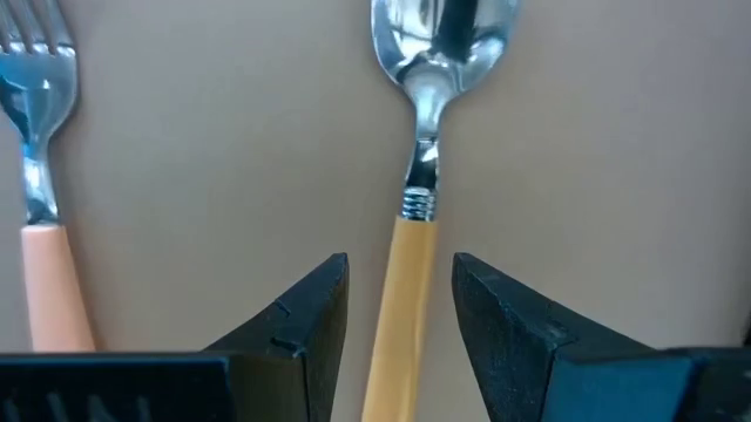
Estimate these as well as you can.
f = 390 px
Does the right half of the photo contain less or more of the fork at [42, 211] than the left half? -> less
With image x growing to the right, if the target is the fork at [42, 211] and the gripper is at the spoon at [410, 235], is the error (target x minus gripper x) positive or negative? -> negative
